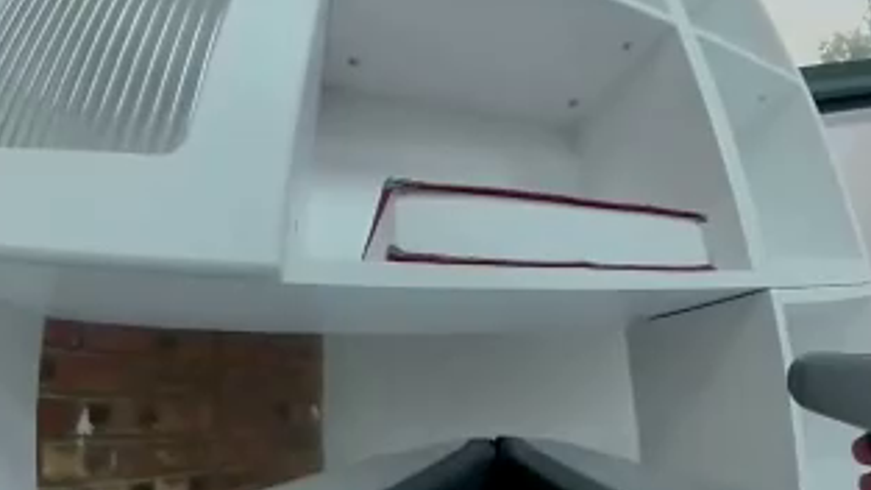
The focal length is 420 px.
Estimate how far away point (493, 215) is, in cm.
27.4
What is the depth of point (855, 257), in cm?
50.3
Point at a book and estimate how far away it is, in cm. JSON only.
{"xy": [541, 224], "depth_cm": 28.8}
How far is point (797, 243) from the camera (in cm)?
59.4
